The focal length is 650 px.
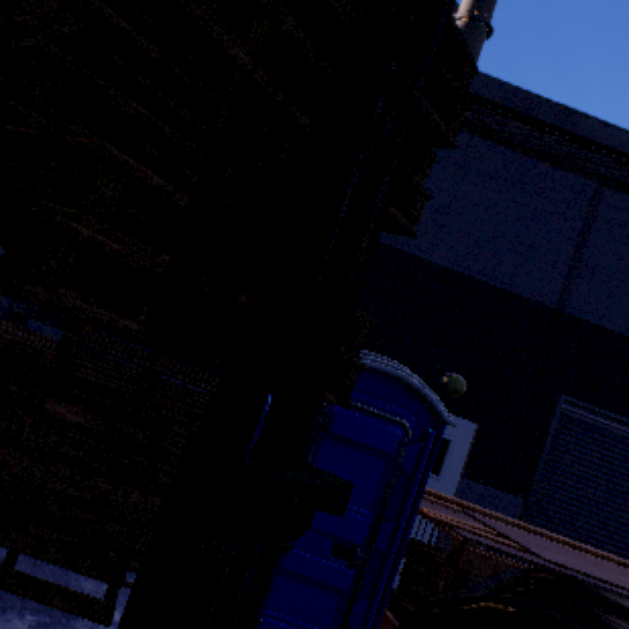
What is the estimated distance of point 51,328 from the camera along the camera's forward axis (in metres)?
10.8

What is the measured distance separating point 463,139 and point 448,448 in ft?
18.7

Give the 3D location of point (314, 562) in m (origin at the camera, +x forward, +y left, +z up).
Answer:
(6.12, 0.07, -2.24)

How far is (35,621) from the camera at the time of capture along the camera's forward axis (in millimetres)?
4946

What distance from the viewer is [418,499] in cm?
639

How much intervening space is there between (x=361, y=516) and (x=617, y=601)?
4289 millimetres

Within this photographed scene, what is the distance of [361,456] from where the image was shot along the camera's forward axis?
630cm

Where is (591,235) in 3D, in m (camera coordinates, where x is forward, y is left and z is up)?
(13.34, -4.97, 1.53)

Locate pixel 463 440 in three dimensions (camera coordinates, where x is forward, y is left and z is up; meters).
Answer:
(12.73, -2.54, -2.26)

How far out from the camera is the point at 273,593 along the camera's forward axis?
607 cm

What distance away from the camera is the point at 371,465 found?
6.32 m

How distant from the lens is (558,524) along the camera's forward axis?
13356mm

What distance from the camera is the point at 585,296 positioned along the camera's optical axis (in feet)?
43.6

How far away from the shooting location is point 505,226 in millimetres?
12917
